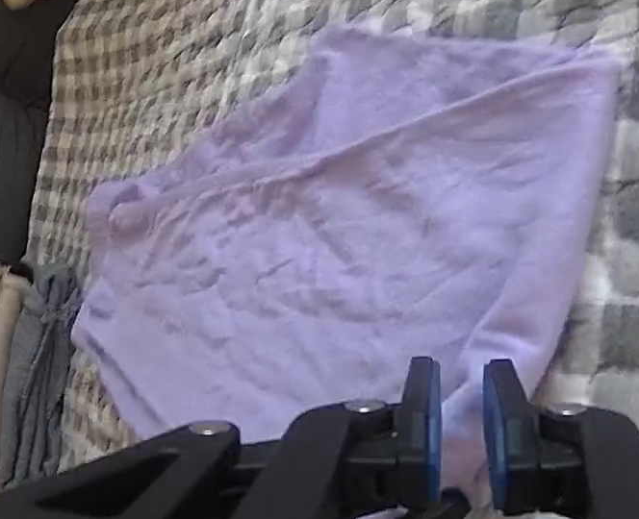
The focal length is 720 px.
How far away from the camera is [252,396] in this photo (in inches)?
10.79

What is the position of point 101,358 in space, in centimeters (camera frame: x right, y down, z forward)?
(-13.6, 6.1, 42.6)

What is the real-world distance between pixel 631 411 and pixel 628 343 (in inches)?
0.66

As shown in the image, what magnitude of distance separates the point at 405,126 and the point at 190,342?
154 millimetres

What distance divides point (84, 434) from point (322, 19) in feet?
1.124

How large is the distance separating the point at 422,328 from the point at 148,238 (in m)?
0.231

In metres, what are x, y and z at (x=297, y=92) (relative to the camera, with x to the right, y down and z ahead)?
(-0.010, -0.070, 0.297)

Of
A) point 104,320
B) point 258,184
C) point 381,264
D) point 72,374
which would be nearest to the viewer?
point 381,264

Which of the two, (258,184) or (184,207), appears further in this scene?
(184,207)

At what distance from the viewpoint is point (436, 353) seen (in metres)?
0.205

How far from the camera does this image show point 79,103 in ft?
2.304

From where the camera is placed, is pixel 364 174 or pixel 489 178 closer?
pixel 489 178

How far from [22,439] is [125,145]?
255 millimetres

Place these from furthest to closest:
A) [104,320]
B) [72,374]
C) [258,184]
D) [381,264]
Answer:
[72,374]
[104,320]
[258,184]
[381,264]

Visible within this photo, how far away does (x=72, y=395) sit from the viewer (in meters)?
0.535

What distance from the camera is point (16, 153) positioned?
0.773 metres

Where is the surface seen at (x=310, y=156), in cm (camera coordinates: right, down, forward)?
(-0.4, -4.0, 27.8)

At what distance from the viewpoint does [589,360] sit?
0.167 metres

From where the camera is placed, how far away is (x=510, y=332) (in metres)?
0.184

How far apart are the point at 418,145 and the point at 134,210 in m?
0.245

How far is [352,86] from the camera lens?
280 mm

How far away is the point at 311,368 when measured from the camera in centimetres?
25.2

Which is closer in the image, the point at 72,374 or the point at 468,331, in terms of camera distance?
the point at 468,331
